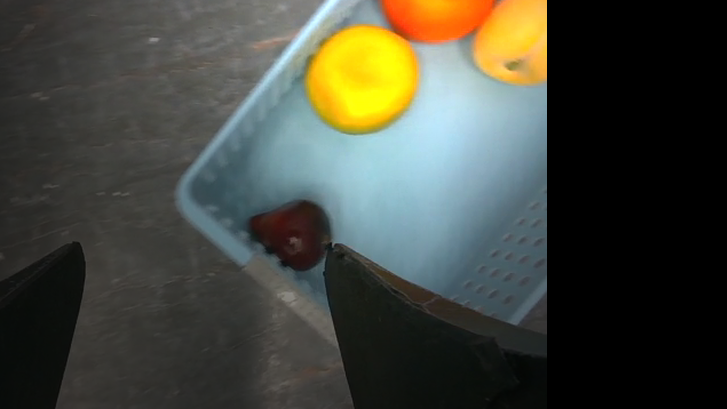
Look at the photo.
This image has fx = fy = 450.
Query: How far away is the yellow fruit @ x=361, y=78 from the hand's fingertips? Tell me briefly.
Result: The distance from the fingertips to the yellow fruit @ x=361, y=78 is 0.204 m.
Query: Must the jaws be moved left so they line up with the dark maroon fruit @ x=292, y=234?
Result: no
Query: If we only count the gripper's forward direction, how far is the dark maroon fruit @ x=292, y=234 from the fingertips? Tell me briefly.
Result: To be level with the dark maroon fruit @ x=292, y=234, the gripper must still advance 0.095 m.
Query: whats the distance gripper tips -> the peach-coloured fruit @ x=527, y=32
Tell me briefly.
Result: From the end effector fingertips to the peach-coloured fruit @ x=527, y=32 it is 0.284 m.
